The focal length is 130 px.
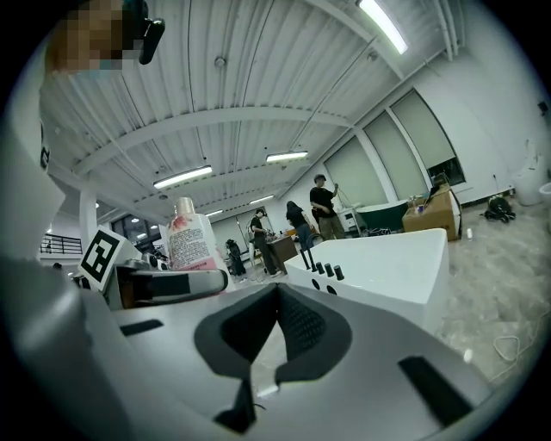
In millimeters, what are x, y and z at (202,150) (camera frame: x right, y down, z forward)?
(-1498, -1380, 2202)

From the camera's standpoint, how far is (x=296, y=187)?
620.5 centimetres

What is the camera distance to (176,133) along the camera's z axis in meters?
1.524

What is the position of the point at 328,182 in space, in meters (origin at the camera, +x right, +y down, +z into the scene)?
(1.865, -1.373, 4.512)

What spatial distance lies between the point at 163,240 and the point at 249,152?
640.7 centimetres

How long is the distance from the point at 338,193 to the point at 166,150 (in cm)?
488.1

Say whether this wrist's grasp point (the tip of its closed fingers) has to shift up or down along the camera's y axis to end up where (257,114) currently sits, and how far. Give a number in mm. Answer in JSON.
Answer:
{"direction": "up", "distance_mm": 1793}

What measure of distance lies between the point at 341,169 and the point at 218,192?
4.311m

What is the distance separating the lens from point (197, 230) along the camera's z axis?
163 millimetres

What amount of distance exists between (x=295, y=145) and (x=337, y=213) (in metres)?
2.427

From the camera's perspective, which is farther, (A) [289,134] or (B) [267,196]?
(B) [267,196]

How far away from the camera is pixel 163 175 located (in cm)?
222.3

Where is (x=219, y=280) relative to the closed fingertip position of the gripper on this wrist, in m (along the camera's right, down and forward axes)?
(-0.061, 0.019, 0.030)

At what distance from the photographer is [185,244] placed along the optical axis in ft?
0.484

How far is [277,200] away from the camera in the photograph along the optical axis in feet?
20.524

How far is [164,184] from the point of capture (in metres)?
2.057

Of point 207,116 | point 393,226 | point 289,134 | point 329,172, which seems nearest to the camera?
point 207,116

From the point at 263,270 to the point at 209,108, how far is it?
404.7 centimetres

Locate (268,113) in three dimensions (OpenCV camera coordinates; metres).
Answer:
(-0.166, -1.821, 1.860)

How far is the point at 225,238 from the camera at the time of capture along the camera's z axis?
5.493 meters

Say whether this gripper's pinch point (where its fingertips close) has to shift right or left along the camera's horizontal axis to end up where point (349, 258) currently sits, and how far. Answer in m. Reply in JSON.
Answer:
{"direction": "right", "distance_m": 0.609}

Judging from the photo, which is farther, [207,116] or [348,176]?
[348,176]

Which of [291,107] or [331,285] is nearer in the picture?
[331,285]

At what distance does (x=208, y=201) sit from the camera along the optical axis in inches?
185.12

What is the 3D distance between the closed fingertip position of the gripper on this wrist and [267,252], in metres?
3.095

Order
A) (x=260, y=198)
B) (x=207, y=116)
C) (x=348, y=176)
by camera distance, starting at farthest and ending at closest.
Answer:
(x=260, y=198) > (x=348, y=176) > (x=207, y=116)

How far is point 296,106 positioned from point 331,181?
2.980m
